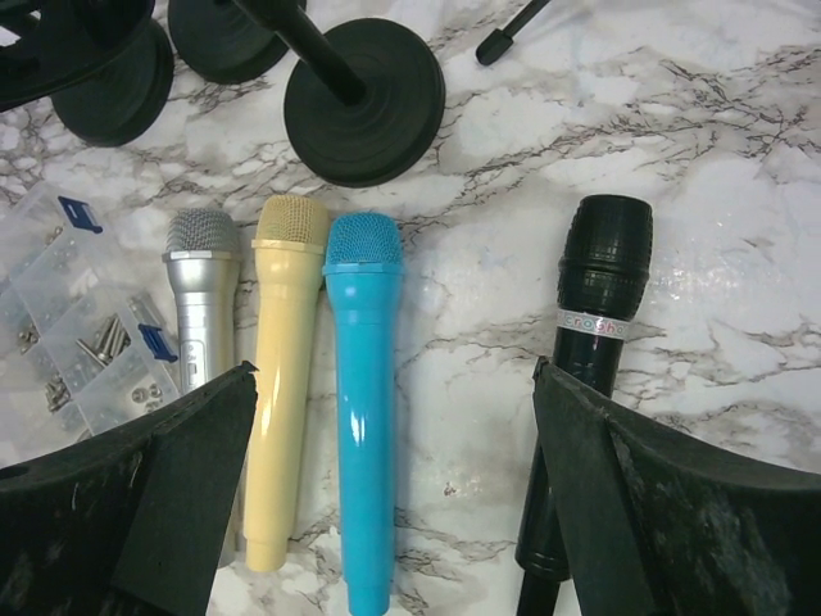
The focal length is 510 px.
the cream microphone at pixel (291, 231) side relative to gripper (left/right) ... left
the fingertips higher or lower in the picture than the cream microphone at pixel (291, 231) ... lower
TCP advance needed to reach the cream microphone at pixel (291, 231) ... 14.5 cm
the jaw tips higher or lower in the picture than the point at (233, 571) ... higher
